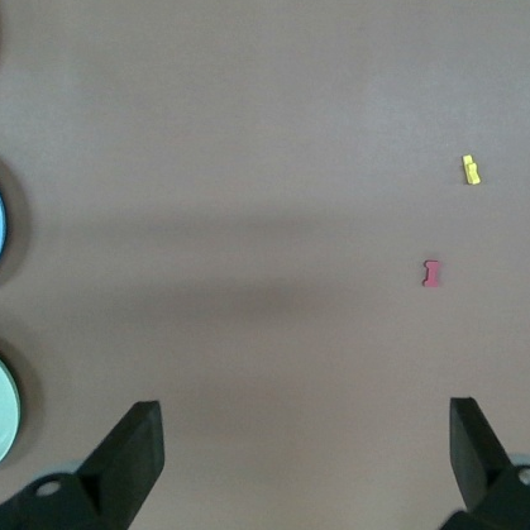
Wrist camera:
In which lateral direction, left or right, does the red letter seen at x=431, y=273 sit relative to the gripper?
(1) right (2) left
(1) right
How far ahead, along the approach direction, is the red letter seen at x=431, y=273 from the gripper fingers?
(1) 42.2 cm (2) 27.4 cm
(1) 42.2 cm
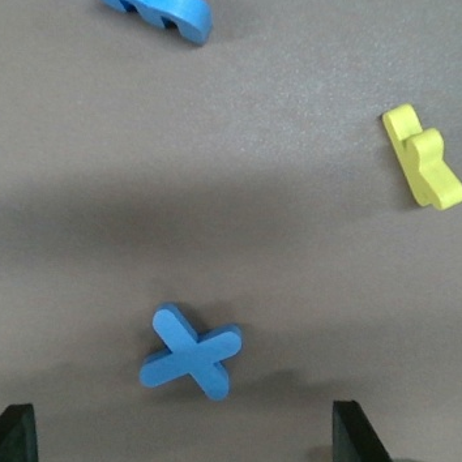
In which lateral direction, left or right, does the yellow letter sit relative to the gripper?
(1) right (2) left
(1) right
